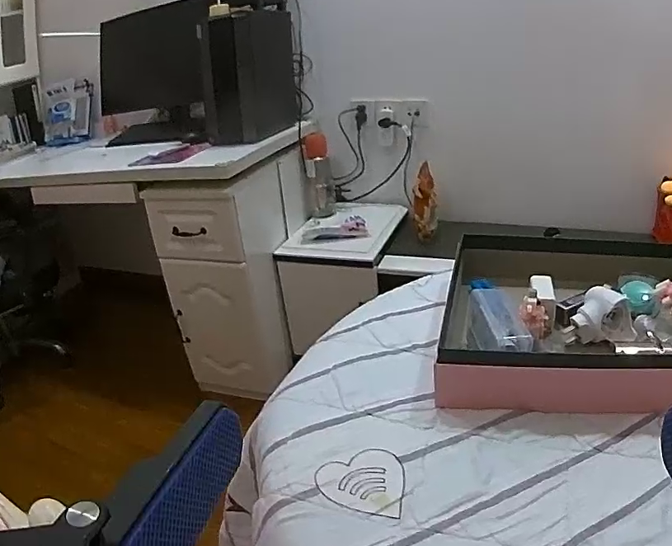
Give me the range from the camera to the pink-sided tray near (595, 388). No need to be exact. 36 cm
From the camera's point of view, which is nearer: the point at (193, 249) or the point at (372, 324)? the point at (372, 324)
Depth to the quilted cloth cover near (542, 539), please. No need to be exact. 28 cm
